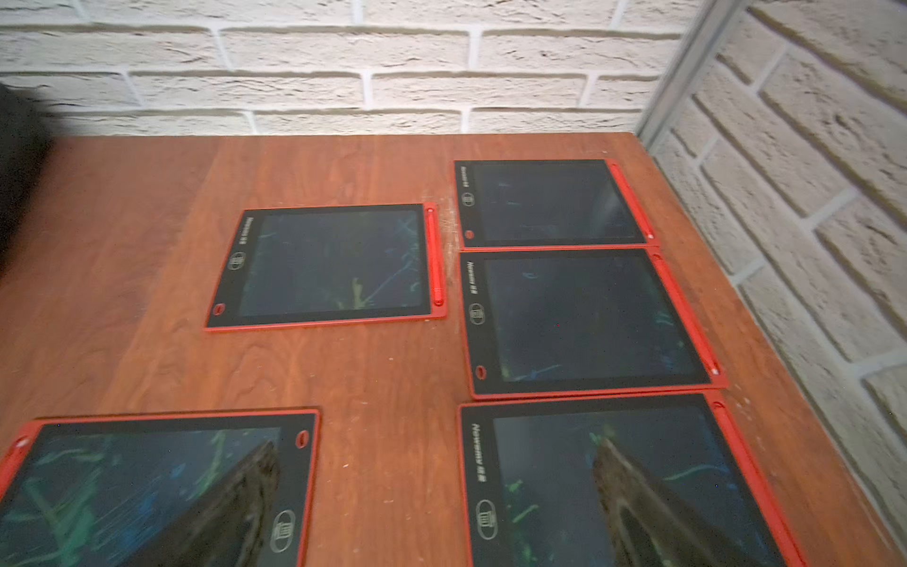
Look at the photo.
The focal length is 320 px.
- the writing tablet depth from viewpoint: 32.1 centimetres
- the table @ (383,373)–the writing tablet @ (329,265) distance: 12.1 centimetres
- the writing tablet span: 21.7 centimetres
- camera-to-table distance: 26.8 centimetres
